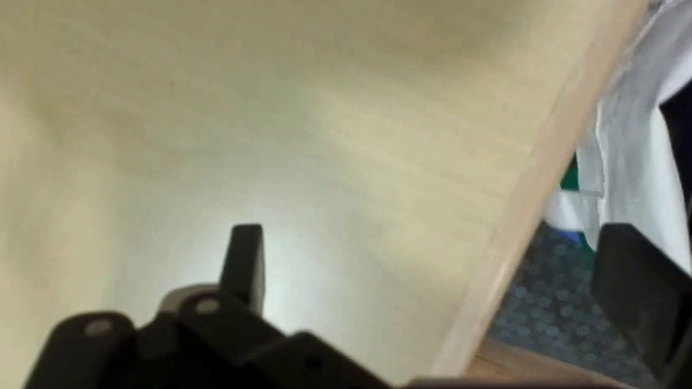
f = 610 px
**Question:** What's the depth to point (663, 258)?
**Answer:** That's 14.0 centimetres.

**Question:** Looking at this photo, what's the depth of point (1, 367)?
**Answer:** The camera is 40.1 centimetres from point (1, 367).

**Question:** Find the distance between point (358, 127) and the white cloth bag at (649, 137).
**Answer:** Roughly 17.6 centimetres.

